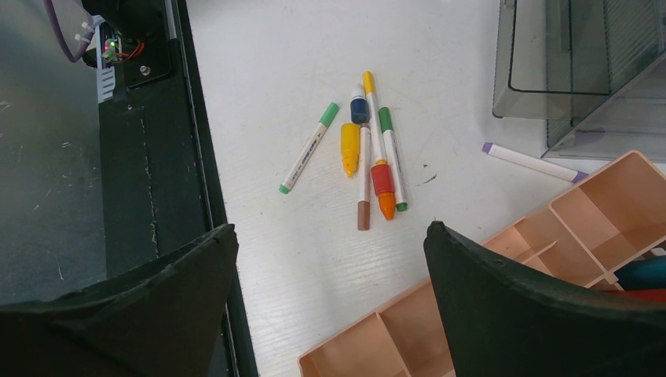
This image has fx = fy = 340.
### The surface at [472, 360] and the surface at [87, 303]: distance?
Roughly 10.0 cm.

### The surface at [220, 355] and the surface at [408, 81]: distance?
Roughly 37.2 cm.

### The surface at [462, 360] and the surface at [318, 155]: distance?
Roughly 31.0 cm.

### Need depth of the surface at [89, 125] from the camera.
Roughly 46.0 cm.

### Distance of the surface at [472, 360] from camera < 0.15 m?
Yes.

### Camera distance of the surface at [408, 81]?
Roughly 40.8 cm.

